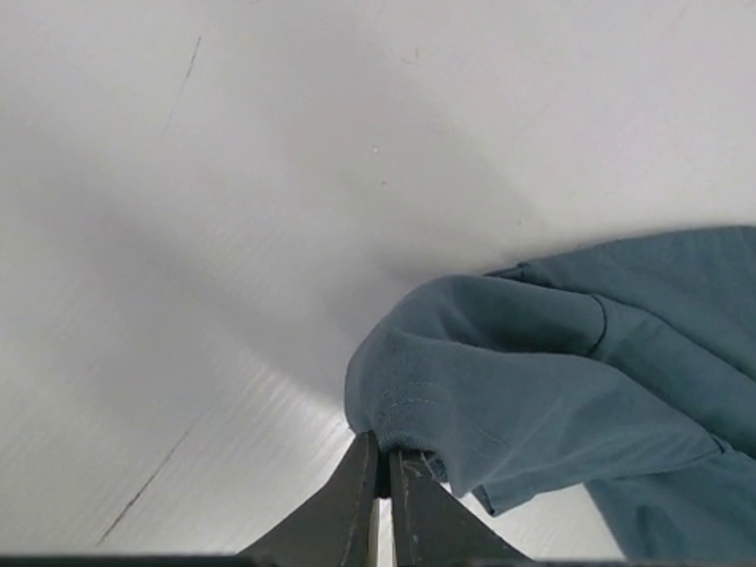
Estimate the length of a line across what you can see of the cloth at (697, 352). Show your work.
Real size: about 16.2 cm
Endpoints: (614, 534), (754, 228)
Size in the image = sqrt((754 - 614)^2 + (534 - 228)^2) = 337 px
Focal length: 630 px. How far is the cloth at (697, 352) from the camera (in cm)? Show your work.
Depth = focal length * real size / size in the image = 630 * 16.2 / 337 = 30.3 cm
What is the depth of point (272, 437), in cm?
25.6
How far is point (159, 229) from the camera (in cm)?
24.2
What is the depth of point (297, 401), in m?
0.257
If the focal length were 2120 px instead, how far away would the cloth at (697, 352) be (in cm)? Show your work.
Depth = focal length * real size / size in the image = 2120 * 16.2 / 337 = 101.9 cm
